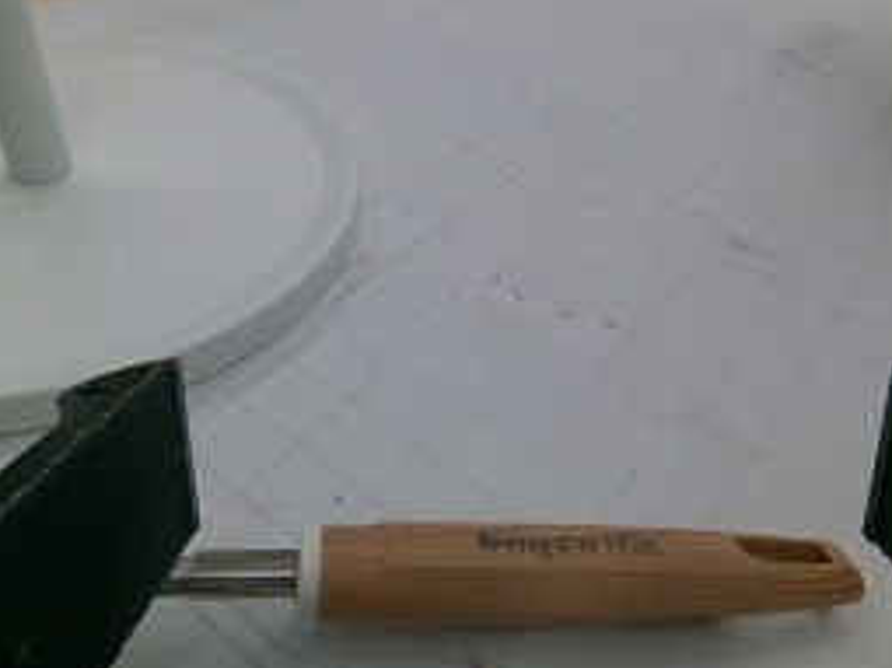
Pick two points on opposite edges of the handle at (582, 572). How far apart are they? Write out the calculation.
Real size ≈ 1.9 cm
Endpoints: (582, 526), (582, 620)
Size in the image = 620 - 526 = 94 px
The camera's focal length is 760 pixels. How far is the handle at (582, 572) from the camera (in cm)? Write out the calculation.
Distance = focal length · real size / size in the image = 760 · 1.9 / 94 = 15.4 cm
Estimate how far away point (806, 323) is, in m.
0.251
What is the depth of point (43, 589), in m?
0.067
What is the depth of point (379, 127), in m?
0.315
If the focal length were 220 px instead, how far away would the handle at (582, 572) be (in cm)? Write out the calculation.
Distance = focal length · real size / size in the image = 220 · 1.9 / 94 = 4.4 cm
